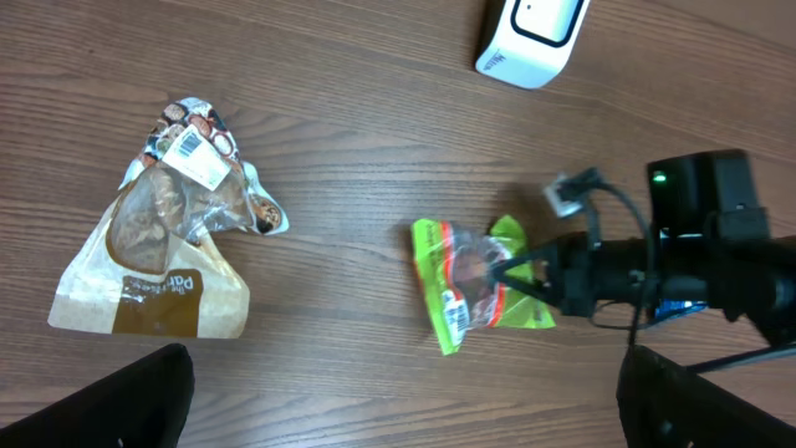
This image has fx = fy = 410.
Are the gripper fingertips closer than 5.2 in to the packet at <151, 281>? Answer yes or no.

No.

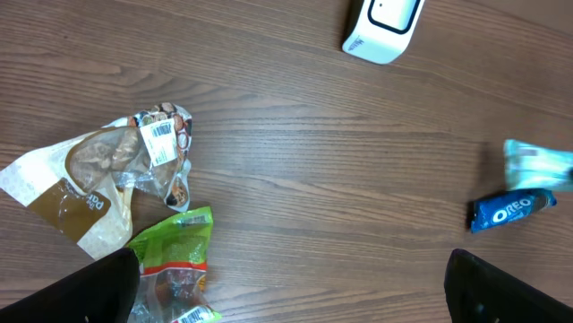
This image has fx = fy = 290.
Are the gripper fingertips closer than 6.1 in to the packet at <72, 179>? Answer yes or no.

No.

